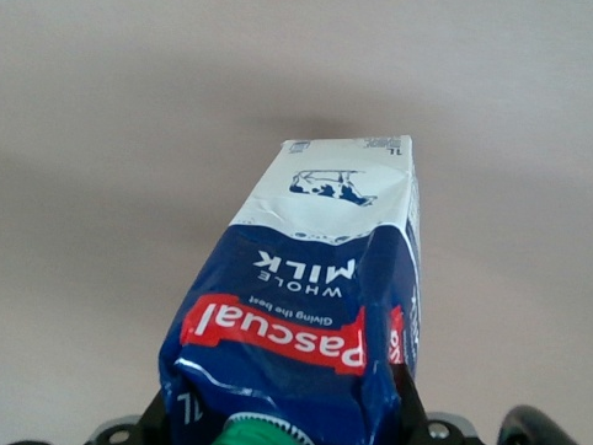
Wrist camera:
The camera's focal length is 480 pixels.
Operator: Camera distance of point (209, 208)? Measure in cm. Number only.
Robot: 47.5
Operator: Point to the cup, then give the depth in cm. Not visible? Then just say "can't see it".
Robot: can't see it
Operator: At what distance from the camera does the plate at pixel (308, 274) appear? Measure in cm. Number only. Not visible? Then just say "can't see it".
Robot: can't see it
Operator: Compute the depth of point (103, 33) in camera coordinates. Measure in cm. Number only.
Robot: 44.9
